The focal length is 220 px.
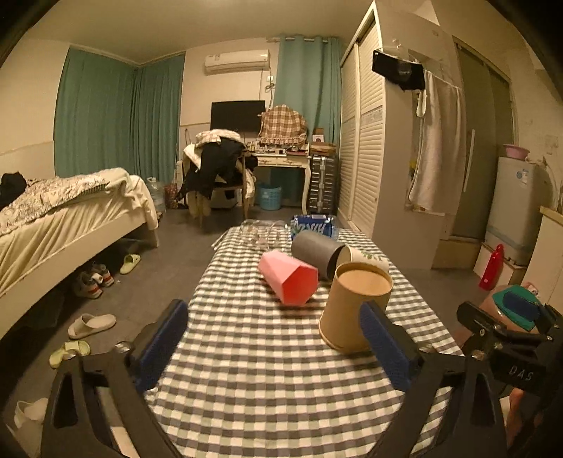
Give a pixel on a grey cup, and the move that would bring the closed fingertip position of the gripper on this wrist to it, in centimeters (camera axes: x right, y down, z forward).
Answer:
(316, 252), offset (7.5, -1.6, 24.3)

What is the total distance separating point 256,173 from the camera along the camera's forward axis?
2.75 meters

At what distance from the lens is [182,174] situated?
2.48 meters

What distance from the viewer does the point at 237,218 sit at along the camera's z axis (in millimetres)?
2327

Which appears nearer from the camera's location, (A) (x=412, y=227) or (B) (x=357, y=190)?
(A) (x=412, y=227)

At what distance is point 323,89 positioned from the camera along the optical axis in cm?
227.7

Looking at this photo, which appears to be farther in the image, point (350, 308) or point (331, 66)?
point (331, 66)

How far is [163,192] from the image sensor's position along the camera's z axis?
2.56 metres

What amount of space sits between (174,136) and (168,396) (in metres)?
3.45

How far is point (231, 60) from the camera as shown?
208.6 centimetres

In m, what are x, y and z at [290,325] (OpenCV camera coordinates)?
(0.023, 0.114, 0.280)

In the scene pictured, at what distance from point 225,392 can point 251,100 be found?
3008mm

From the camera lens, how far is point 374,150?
1.42 metres

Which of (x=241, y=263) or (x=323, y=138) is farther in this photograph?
(x=323, y=138)

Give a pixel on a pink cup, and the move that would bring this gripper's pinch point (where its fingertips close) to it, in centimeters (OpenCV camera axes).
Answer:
(288,276), offset (2.0, 1.4, 16.3)

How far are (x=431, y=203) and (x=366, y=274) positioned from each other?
133.3cm

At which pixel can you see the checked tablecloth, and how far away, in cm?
(267, 373), 20.6 cm

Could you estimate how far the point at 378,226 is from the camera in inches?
52.73

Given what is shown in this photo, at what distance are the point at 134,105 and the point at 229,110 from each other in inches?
70.49

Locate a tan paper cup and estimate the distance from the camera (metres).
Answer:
[353, 310], 0.217 metres

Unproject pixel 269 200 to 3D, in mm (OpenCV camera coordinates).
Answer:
(-57, -509, 2668)
